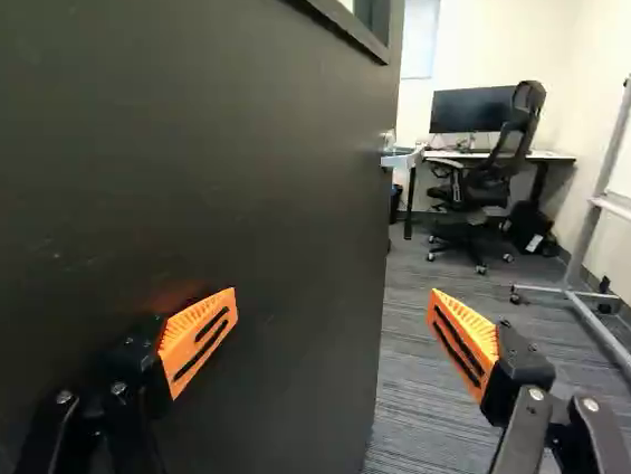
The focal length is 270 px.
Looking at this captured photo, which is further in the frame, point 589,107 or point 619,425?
point 589,107

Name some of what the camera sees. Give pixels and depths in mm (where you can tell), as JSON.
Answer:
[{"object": "desk", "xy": [552, 158], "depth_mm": 1999}, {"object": "office chair", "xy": [485, 181], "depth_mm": 1814}, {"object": "door", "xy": [235, 148]}, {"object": "monitor", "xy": [470, 110], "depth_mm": 2304}]

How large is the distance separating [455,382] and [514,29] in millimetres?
2837

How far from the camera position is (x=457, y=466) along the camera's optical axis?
2.815ft

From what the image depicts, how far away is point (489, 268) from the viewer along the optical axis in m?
2.004

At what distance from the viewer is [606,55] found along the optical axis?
5.542 feet

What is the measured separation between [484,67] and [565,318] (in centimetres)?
217.7

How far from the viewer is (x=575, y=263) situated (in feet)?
4.784

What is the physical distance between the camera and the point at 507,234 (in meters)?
2.540

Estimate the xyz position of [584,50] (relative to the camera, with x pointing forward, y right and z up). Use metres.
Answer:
(1.935, 2.082, 1.441)

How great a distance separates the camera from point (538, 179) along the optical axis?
2396mm

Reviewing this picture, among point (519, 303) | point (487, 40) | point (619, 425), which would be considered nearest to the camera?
point (619, 425)

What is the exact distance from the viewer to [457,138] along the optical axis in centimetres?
260.3

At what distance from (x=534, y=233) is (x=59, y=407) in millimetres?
2825

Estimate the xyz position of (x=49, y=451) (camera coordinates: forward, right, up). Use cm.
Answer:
(8.3, -8.6, -6.9)

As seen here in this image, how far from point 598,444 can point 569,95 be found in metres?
3.154

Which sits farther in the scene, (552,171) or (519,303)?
(552,171)

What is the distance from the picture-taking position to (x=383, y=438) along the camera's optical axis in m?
0.958
